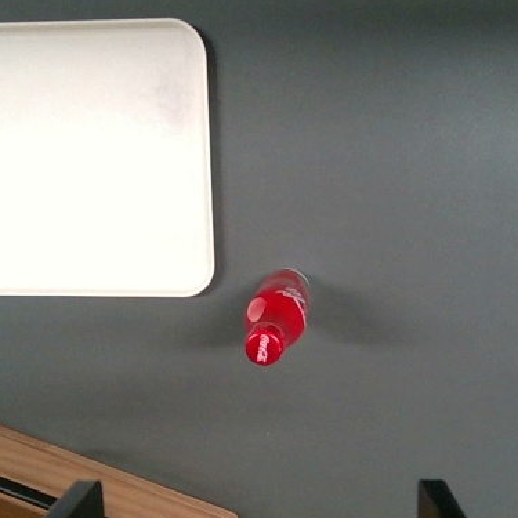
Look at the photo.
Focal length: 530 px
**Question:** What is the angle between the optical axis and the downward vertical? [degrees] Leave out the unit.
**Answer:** 11

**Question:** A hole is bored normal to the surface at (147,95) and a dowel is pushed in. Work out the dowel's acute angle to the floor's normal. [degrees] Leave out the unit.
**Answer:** 0

